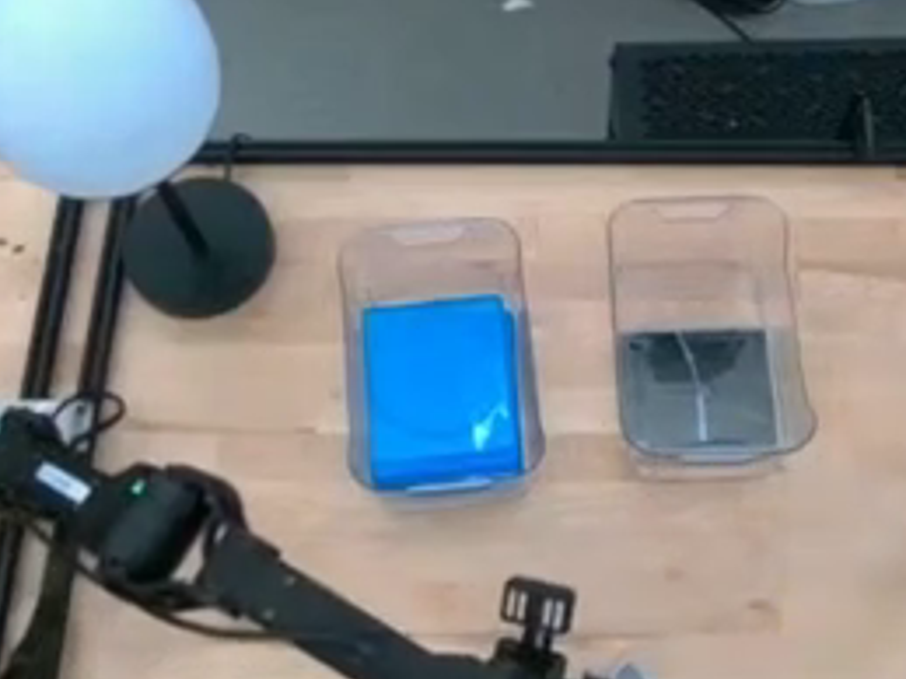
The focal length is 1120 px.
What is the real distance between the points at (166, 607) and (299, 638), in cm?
9.5
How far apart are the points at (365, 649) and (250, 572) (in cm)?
8.6
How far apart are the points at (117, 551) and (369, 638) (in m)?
0.171
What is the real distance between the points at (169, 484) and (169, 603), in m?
0.076
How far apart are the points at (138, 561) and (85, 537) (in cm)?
5.3
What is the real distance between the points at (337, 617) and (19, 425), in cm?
37.9
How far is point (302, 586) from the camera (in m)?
0.689
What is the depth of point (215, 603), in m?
0.672
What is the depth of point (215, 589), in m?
0.673
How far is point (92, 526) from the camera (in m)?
0.742
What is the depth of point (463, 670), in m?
0.699
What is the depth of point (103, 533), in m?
0.721
